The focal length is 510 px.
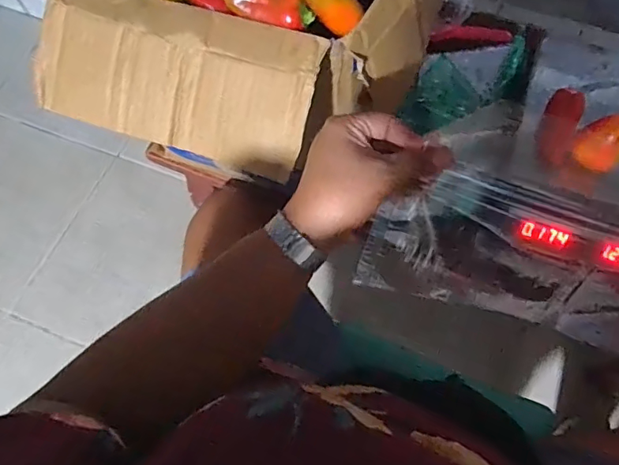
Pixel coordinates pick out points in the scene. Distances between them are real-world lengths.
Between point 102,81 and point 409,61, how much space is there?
0.929 ft

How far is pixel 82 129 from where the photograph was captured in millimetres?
1211

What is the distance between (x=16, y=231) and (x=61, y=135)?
251 mm

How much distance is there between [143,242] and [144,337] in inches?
39.91

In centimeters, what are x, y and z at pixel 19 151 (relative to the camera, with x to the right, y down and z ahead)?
(-70.3, -20.3, 127.6)

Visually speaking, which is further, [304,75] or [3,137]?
[3,137]

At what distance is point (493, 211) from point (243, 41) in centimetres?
35.5

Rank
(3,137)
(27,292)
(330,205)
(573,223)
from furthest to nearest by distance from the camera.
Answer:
(3,137), (27,292), (573,223), (330,205)

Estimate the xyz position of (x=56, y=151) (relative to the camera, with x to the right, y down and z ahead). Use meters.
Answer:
(-0.611, -0.200, 1.264)

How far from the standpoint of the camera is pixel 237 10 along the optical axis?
0.413 metres

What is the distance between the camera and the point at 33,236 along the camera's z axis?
3.904ft

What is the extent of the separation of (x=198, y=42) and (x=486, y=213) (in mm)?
380

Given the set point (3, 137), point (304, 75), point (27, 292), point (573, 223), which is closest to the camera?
point (304, 75)

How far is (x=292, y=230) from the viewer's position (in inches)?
13.30

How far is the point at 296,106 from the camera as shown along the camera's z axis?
0.399 metres

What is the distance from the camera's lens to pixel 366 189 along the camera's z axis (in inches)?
13.58

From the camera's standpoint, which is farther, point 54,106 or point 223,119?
point 54,106

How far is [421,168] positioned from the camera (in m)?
0.352

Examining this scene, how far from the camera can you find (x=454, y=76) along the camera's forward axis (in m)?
0.717

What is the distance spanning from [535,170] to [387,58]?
0.244 metres

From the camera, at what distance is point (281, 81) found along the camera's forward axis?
401mm

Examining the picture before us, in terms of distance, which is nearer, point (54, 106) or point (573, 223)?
point (54, 106)

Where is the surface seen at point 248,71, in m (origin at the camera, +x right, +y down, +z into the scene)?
(-0.049, -0.132, 0.407)
